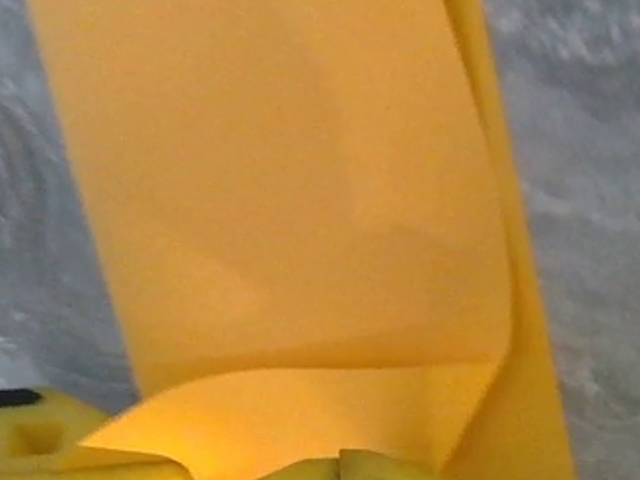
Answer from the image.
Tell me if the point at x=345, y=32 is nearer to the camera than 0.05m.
nope
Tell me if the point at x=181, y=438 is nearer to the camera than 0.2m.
yep
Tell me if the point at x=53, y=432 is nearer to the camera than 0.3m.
yep
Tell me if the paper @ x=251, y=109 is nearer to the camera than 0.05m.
nope
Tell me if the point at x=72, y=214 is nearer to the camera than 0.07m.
nope
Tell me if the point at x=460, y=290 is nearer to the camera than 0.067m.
nope
